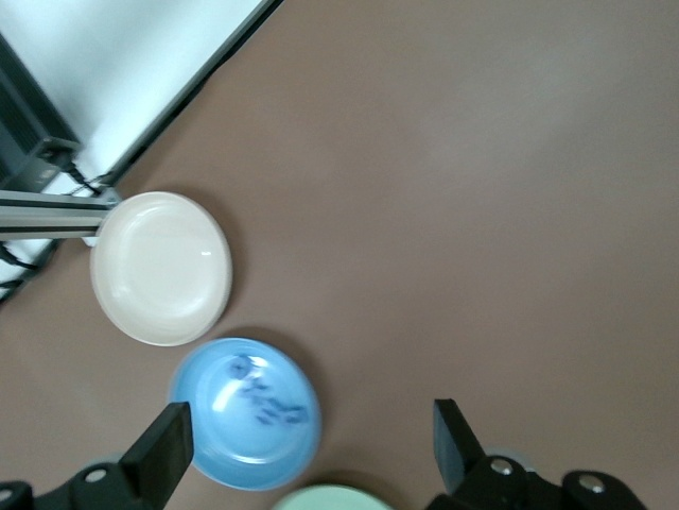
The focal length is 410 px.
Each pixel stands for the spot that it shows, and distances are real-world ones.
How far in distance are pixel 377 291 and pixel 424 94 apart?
0.756ft

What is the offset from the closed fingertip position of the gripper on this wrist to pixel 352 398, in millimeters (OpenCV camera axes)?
(24, 116, 342)

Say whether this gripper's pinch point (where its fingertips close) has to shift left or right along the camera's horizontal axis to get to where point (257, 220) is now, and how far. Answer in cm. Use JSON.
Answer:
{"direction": "left", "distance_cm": 9.4}

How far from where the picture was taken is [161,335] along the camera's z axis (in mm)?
542

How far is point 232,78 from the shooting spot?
0.50 meters

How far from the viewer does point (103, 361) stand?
58.3 centimetres

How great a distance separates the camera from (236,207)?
51.7 centimetres

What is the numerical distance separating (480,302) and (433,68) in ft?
0.87

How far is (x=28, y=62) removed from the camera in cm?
56.3

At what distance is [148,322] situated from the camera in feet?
1.80

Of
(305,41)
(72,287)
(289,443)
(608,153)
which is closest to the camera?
(608,153)

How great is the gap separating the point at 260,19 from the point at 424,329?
0.42 m

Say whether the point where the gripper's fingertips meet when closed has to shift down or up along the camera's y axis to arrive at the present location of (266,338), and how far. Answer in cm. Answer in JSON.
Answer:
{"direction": "down", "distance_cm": 4.4}

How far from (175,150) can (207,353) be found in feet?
0.86

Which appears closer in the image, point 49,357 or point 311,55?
point 311,55

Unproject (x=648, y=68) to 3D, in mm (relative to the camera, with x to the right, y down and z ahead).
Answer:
(308, -189, 408)

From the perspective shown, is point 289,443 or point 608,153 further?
point 289,443

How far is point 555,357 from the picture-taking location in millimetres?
452

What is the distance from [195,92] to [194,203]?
5.51 inches

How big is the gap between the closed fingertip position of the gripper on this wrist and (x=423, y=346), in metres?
0.34

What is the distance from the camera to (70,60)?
0.55m

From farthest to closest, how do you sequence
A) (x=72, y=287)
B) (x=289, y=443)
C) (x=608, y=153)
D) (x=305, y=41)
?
(x=72, y=287) > (x=289, y=443) > (x=305, y=41) > (x=608, y=153)

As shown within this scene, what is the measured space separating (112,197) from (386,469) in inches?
19.62

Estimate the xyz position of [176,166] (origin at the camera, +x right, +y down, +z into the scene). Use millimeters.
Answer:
(-214, -117, 530)

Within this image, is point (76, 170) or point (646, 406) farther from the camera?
point (76, 170)

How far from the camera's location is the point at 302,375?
0.51 metres

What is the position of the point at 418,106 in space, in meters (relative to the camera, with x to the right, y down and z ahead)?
(0.086, -0.168, 0.459)
